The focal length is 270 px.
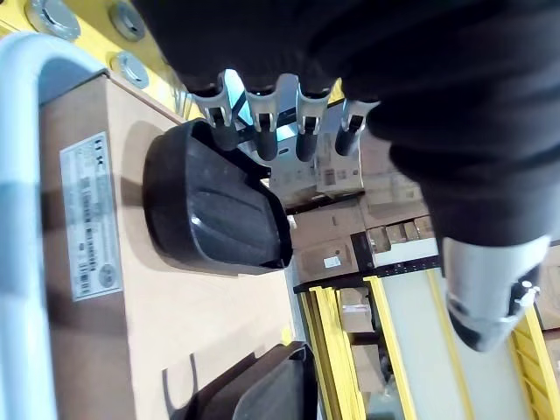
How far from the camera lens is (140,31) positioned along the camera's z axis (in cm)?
64.8

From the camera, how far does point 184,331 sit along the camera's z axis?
0.23 metres

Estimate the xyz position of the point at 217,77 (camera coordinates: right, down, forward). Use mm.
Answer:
(-23, -50, 92)

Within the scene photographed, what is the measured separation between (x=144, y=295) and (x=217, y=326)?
94 mm

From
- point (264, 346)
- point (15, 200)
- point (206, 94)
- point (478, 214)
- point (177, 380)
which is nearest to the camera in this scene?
point (478, 214)

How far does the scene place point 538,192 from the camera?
0.219ft

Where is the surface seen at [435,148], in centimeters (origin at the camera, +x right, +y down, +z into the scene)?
(3.7, -2.0, 6.8)

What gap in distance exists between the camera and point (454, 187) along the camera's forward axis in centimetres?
7.2

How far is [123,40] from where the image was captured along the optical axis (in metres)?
0.60

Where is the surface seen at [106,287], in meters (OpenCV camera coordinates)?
(-0.128, 0.044, 0.195)

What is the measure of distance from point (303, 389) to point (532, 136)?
46.3cm

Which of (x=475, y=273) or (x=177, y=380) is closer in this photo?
(x=475, y=273)

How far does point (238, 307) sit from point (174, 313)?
0.340ft

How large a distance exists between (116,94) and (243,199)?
0.589ft

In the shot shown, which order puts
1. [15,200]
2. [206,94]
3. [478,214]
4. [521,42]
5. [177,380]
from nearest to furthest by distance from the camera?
[521,42] → [478,214] → [206,94] → [15,200] → [177,380]

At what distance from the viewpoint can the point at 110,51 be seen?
1.815 ft

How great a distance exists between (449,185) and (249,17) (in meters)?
0.07

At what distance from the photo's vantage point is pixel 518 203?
0.07 meters

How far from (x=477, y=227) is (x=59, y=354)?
0.876 ft

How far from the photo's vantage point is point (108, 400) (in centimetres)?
18.5

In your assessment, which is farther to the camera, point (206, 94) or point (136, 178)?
point (136, 178)

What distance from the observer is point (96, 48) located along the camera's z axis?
522 millimetres

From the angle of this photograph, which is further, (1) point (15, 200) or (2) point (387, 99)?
(1) point (15, 200)
